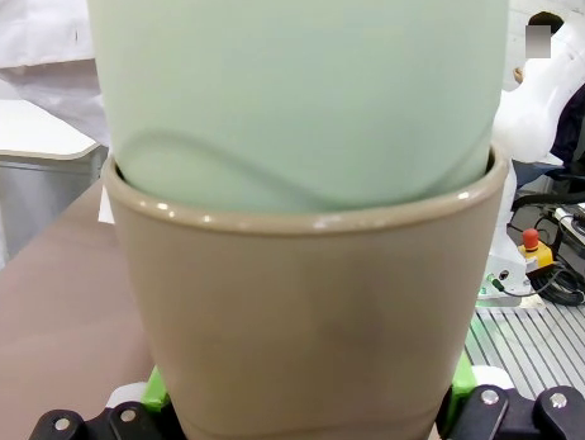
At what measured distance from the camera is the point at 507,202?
821 mm

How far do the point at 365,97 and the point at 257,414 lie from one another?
60 mm

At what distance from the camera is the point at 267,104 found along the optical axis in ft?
0.20

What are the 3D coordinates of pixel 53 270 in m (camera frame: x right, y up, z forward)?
(-0.319, -0.071, 0.558)

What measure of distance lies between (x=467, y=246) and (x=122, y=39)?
2.52 inches

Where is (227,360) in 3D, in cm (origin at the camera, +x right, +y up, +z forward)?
(-1.1, -2.5, 7.7)

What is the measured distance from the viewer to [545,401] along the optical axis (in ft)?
0.29

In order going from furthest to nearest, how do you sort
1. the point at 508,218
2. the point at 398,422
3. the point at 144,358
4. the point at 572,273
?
1. the point at 572,273
2. the point at 508,218
3. the point at 144,358
4. the point at 398,422

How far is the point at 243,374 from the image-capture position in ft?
0.26

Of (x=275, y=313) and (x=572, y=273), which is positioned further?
(x=572, y=273)

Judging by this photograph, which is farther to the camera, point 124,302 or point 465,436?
point 124,302

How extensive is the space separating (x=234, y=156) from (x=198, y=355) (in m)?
0.04

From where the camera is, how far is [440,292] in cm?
7.5

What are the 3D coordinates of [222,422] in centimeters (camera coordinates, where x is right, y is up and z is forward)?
(-1.4, -4.1, 8.7)

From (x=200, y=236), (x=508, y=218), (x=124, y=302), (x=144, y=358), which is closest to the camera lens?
(x=200, y=236)

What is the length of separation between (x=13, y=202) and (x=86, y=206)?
155.8 cm

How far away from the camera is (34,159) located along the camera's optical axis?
1.02 m

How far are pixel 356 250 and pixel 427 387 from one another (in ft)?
0.14

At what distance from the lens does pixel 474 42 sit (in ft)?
0.20

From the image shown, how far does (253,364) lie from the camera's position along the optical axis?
3.01 inches

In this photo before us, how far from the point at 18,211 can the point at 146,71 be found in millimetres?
2344

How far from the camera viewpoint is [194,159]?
0.07m

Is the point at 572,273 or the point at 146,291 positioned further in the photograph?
the point at 572,273
